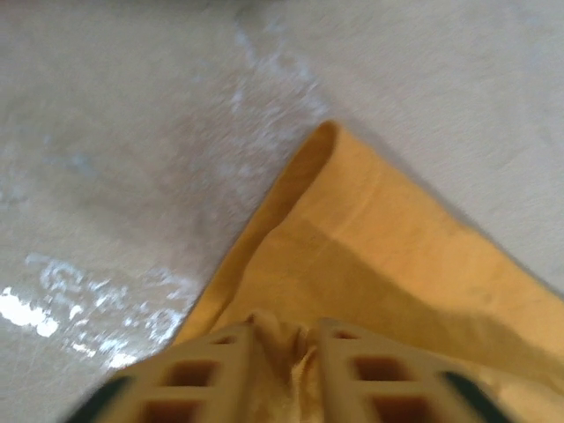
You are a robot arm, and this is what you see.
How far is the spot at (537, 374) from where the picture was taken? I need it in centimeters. 17.2cm
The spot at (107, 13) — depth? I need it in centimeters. 10.4cm
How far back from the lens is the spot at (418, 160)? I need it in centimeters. 14.5cm
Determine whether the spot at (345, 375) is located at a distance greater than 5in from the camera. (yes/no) no
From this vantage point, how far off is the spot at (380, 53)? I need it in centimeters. 13.2cm
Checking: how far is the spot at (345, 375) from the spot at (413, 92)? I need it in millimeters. 117mm
